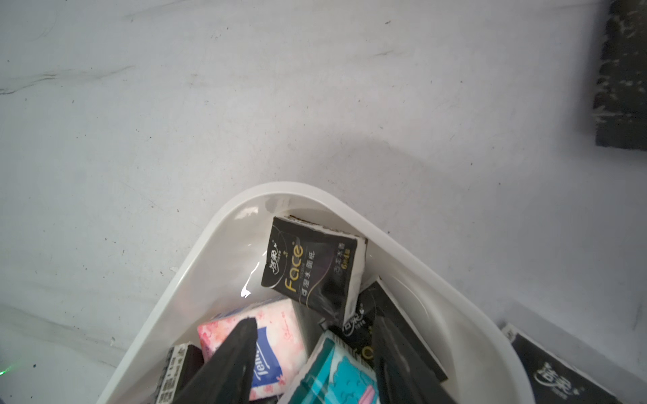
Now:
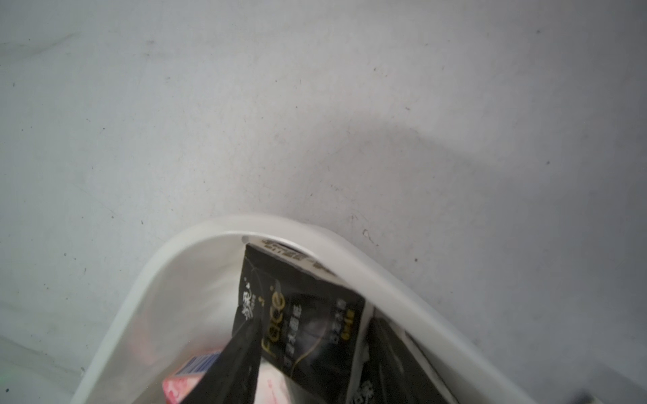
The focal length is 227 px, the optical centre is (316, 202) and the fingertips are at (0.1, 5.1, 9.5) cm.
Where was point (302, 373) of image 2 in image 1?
[315, 297]
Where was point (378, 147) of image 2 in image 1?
[361, 154]
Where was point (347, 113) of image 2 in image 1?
[340, 130]
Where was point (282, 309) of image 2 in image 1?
[301, 256]
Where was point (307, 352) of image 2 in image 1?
[319, 281]
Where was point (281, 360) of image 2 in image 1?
[299, 292]
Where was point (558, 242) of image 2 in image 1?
[482, 218]
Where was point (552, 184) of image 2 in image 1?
[475, 179]
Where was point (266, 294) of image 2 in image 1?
[289, 248]
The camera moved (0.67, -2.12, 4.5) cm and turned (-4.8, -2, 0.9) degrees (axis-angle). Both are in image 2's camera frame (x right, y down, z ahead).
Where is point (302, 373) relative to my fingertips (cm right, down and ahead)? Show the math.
In image 1: (315, 297)
Lens distortion: small
Corrected for the turn = (315, 297) rotated by (4.8, 2, -0.9) degrees = (324, 275)
Parallax in y = 275 − 373 = -98 px
Pixels from centre = 275 − 202 = 73 px
Depth = (focal length × move down − pixels from centre × move ahead) ÷ parallax = (227 × (-2.12) − 73 × 4.5) ÷ (-98) = (-481.24 − 328.5) ÷ (-98) = -809.74 ÷ (-98) = 8.3 cm
Right of the camera ≈ -0.5 cm
Down from the camera ≈ 5.8 cm
From the fingertips = (right, down, depth) − fingertips = (-0.5, 5.8, 8.3) − (0.1, 5.1, 9.5) = (-0.6, 0.7, -1.2) cm
Between the fingers? yes
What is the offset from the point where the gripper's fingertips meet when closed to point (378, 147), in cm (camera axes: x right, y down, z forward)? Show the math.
In image 1: (361, 154)
Lens distortion: small, but non-square pixels can throw off triangulation
Estimated depth ≈ 11.5 cm
Right of the camera ≈ 3.2 cm
Down from the camera ≈ -2.6 cm
From the fingertips = (right, down, depth) − fingertips = (3.2, -2.6, 11.5) − (0.1, 5.1, 9.5) = (3.1, -7.7, 2.0) cm
Between the fingers? no
